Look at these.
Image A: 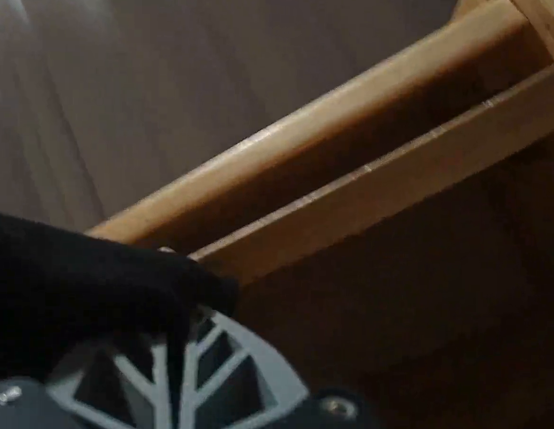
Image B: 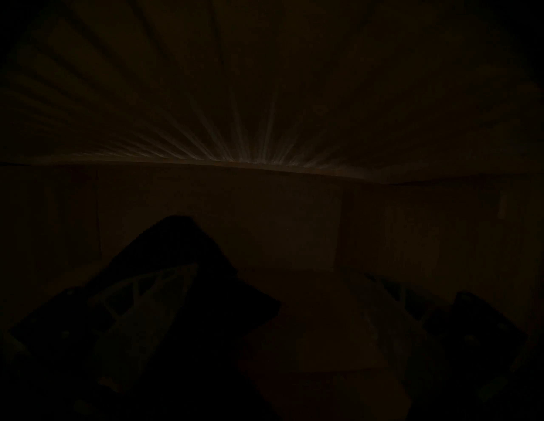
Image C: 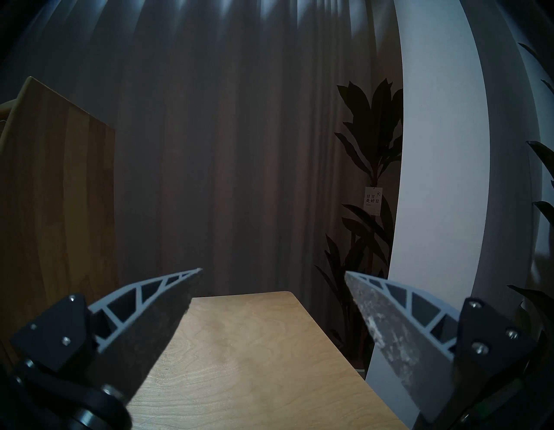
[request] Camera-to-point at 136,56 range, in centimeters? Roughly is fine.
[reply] Around 84 cm.
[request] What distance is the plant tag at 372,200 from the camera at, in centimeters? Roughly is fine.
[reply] About 92 cm from the camera.
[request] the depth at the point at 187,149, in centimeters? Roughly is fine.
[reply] 94 cm.
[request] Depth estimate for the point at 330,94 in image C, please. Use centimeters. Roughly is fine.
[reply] Roughly 111 cm from the viewpoint.
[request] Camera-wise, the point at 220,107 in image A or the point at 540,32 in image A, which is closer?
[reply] The point at 540,32 in image A is closest.
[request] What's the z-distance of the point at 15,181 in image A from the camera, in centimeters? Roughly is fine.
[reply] It's 112 cm away.
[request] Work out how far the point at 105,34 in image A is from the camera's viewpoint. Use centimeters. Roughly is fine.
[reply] 110 cm from the camera.
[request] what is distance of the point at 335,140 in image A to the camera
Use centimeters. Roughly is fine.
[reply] Depth: 20 cm.
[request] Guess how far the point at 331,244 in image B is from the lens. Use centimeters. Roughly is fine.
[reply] The depth is 33 cm.
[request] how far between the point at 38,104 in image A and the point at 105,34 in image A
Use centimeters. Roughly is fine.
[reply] I get 26 cm.
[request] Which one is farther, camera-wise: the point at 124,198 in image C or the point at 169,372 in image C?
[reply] The point at 124,198 in image C is further away.
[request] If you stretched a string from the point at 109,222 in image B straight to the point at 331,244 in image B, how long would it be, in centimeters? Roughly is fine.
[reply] Estimated: 35 cm.
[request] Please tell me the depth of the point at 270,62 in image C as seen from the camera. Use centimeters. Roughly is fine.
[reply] About 100 cm from the camera.
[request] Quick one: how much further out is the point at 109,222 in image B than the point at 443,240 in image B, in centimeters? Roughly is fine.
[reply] 16 cm.
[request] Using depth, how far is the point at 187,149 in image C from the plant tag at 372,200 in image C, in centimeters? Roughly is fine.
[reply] Around 87 cm, point to point.
